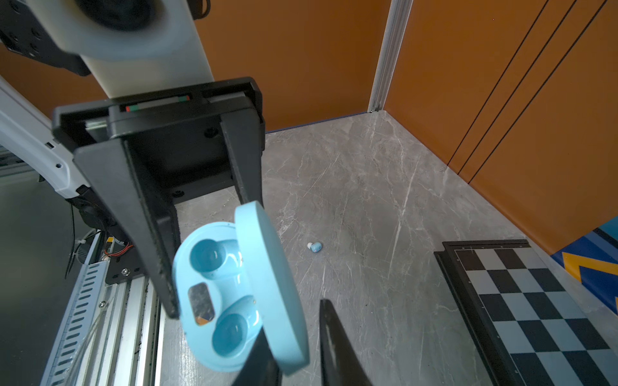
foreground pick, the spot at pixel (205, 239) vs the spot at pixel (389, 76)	the spot at pixel (205, 239)
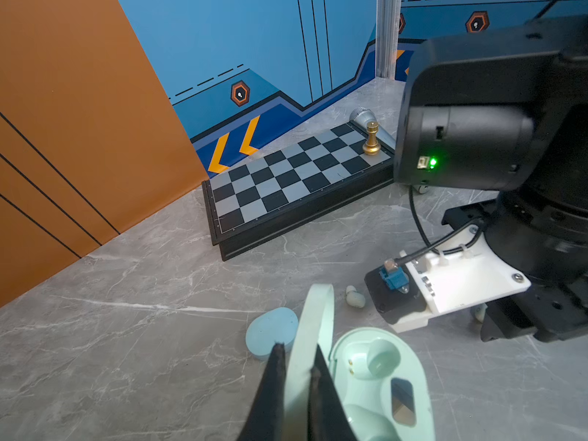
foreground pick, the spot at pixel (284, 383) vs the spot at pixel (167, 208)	the spot at pixel (284, 383)
